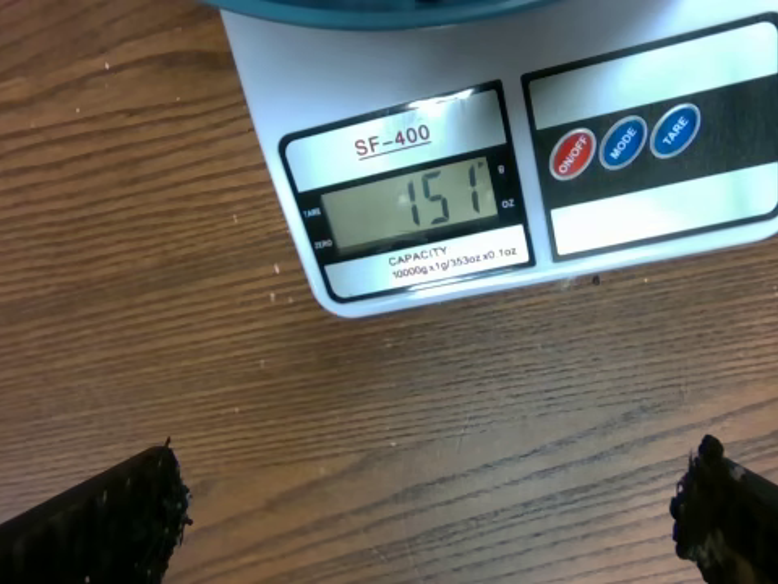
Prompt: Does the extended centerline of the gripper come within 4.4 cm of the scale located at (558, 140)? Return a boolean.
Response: false

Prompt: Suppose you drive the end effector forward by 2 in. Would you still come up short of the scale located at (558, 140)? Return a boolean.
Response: true

